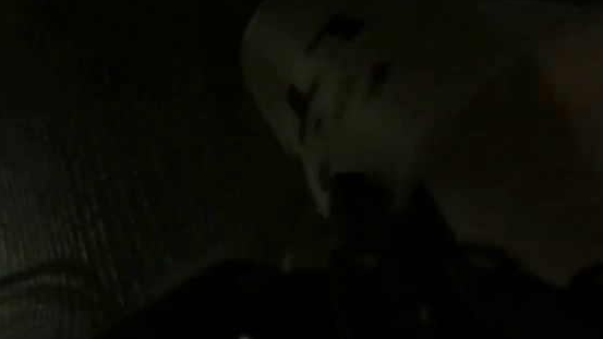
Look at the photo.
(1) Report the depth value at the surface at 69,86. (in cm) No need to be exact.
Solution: 35cm
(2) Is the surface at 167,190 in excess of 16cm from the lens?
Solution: Yes
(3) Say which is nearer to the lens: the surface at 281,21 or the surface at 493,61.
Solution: The surface at 493,61
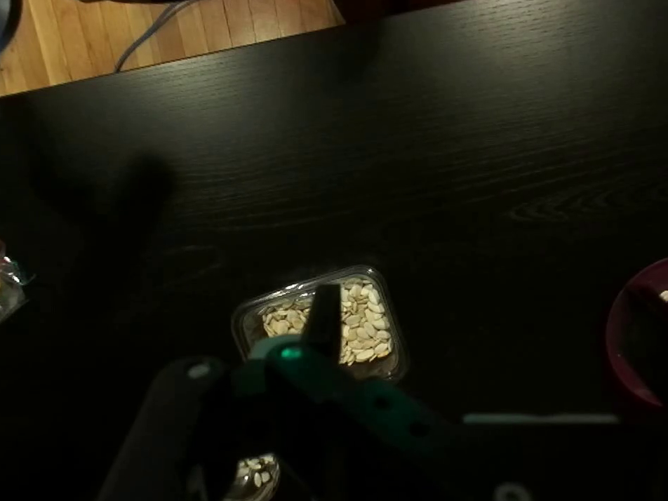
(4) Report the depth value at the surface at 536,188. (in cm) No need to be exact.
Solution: 59cm
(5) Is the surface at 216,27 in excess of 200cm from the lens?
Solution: No
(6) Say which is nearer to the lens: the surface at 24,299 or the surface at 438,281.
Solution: The surface at 438,281
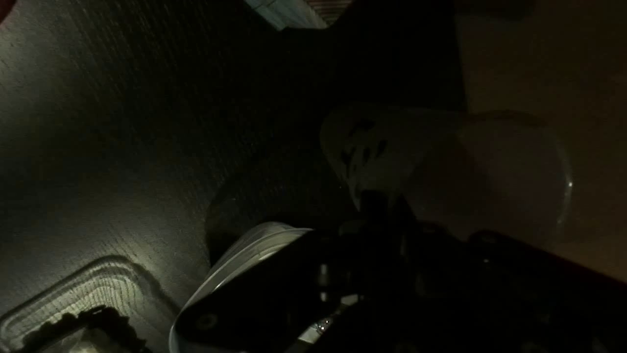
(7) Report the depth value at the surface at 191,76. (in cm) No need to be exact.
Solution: 29cm
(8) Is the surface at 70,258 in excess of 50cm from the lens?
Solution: No
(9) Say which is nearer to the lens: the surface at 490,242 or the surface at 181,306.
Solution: The surface at 490,242
